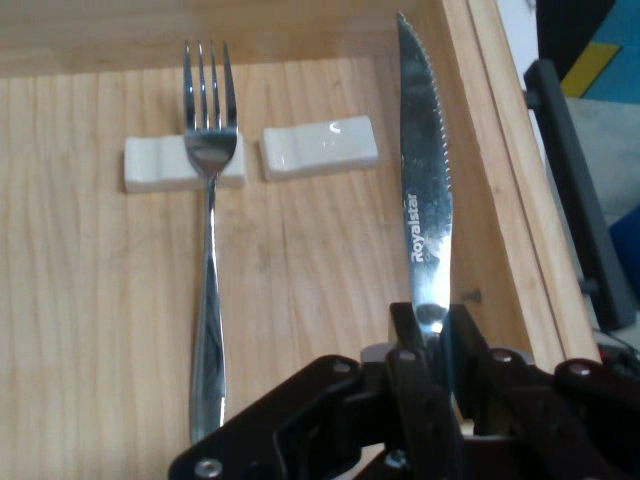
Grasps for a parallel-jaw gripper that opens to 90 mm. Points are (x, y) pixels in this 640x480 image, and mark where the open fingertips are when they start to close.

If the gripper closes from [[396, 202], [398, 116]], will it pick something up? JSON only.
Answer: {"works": false, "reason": "misses"}

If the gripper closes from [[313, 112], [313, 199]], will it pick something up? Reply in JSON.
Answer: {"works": true}

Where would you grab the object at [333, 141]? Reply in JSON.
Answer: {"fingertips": [[310, 118], [325, 189]]}

